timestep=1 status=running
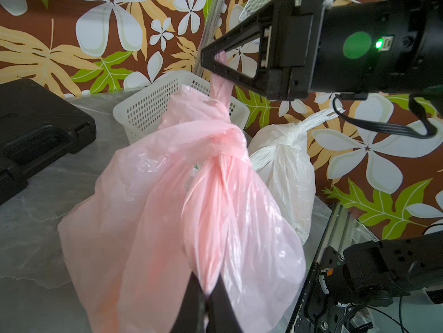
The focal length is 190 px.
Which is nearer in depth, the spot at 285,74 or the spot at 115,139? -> the spot at 285,74
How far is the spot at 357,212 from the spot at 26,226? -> around 84.7 centimeters
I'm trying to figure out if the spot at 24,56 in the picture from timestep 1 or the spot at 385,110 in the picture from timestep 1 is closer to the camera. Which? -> the spot at 24,56 in the picture from timestep 1
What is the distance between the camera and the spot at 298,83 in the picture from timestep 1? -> around 13.4 centimeters
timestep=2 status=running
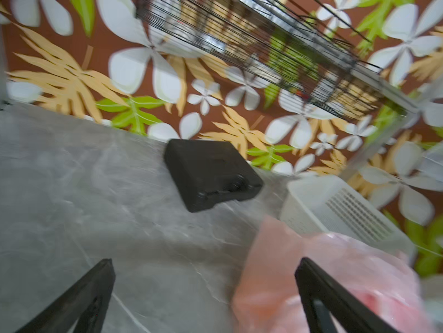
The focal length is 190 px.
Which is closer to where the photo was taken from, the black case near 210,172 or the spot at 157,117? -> the black case near 210,172
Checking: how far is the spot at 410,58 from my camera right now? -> around 61.5 centimeters
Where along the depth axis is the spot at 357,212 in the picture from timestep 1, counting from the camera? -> around 65.1 centimeters
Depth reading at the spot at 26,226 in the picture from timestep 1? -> around 27.6 centimeters
